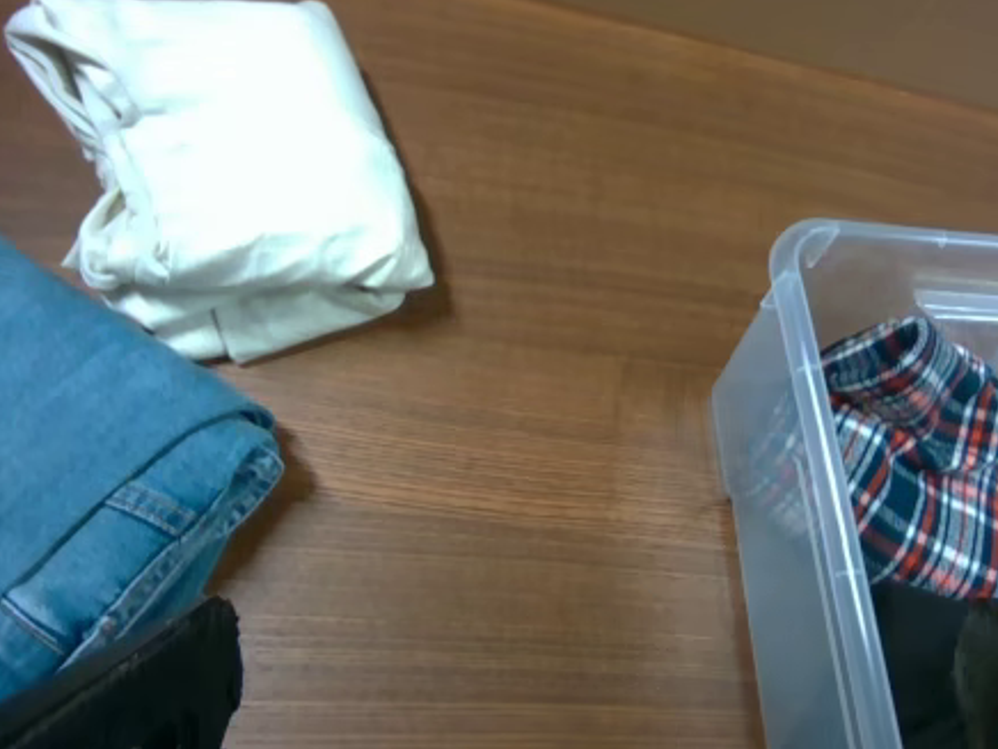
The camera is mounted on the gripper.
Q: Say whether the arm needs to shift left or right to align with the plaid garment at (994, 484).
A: right
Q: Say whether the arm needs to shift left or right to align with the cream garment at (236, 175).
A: left
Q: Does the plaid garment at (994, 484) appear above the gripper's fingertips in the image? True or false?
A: True
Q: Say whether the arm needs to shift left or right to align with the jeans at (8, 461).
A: left
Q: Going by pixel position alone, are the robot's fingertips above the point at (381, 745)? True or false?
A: True
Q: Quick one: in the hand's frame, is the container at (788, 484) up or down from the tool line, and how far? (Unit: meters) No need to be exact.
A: down by 0.11
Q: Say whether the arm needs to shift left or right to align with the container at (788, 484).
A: right
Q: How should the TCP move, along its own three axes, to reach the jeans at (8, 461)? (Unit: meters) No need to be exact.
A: left by 0.24; down by 0.09; forward by 0.18
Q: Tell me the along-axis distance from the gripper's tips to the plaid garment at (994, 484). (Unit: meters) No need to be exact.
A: 0.25
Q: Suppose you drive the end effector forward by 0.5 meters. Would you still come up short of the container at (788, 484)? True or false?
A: False
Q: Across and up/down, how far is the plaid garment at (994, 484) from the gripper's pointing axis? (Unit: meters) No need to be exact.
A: right by 0.20; down by 0.15
